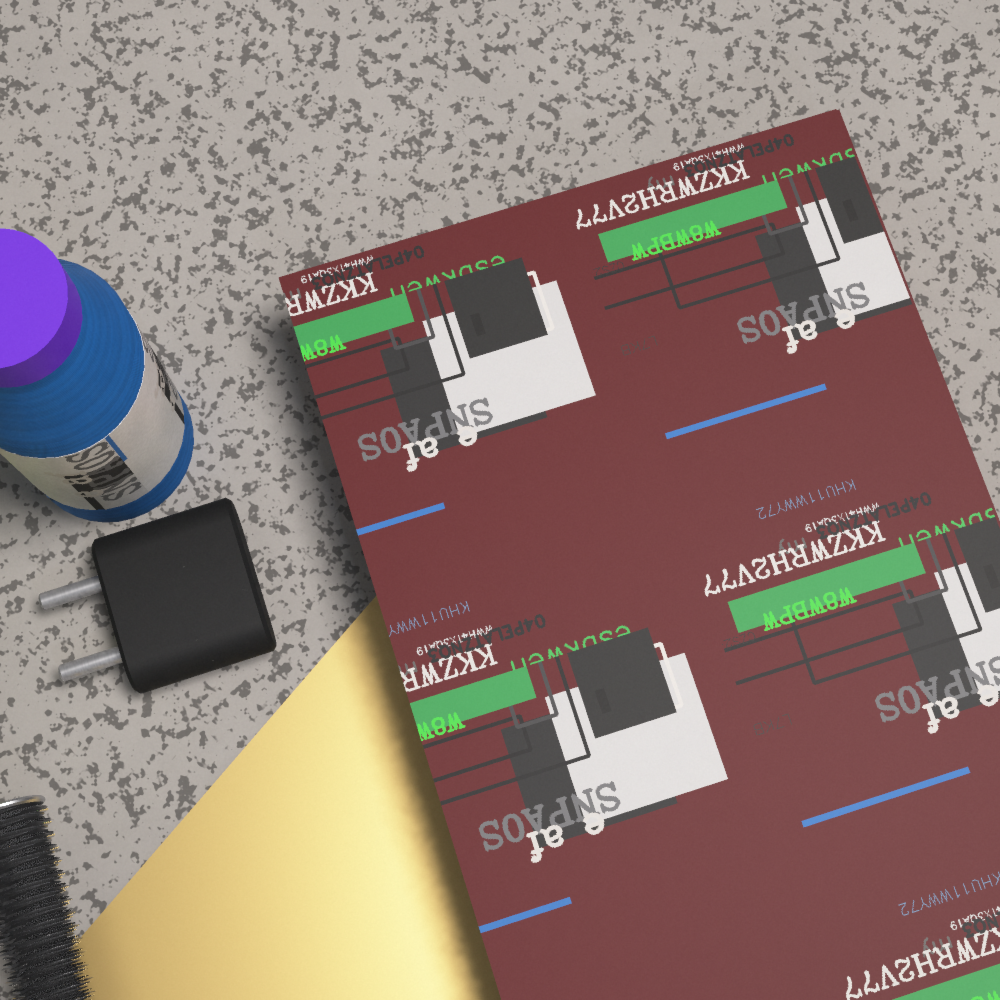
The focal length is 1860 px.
Q: Tell me how far into the scene the charger at (174,598) sits, measured from the camera. Give it in centimeters. Number only.
A: 45.9
Q: Find the distance between point (748,726) and the camera. Give it in centimeters. Number only.
A: 43.3
Q: depth of point (418,316)
Give it in centimeters. Number only.
A: 45.7
Q: Please tell me the depth of point (732,433) as seen from the camera. Give it in centimeters. Number only.
A: 44.9
Q: distance from camera to point (814,692)? Give it in centimeters. Number only.
A: 43.5
Q: Checking: how far is point (668,749) from my camera right now? Give it in centimeters. Number only.
A: 43.2
Q: Range to point (594,445)? Give it in centimeters. Number only.
A: 44.9
